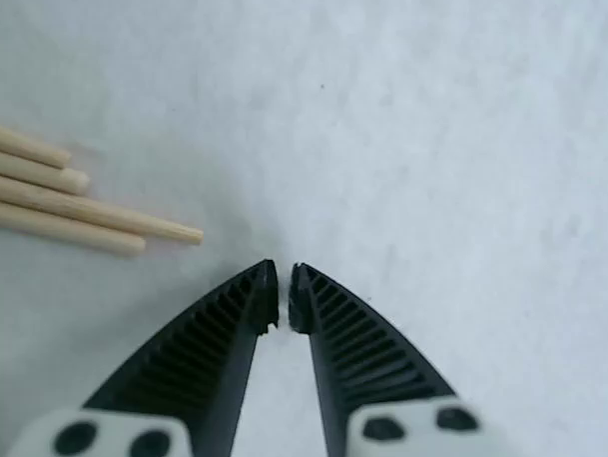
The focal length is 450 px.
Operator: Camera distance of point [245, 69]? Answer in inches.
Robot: 5.3 inches
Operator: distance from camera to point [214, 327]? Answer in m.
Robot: 0.103 meters
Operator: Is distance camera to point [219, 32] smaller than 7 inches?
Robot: Yes
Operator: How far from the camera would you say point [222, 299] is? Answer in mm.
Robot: 114 millimeters
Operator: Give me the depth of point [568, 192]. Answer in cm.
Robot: 18.4 centimeters
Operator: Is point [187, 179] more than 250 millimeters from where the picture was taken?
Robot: No
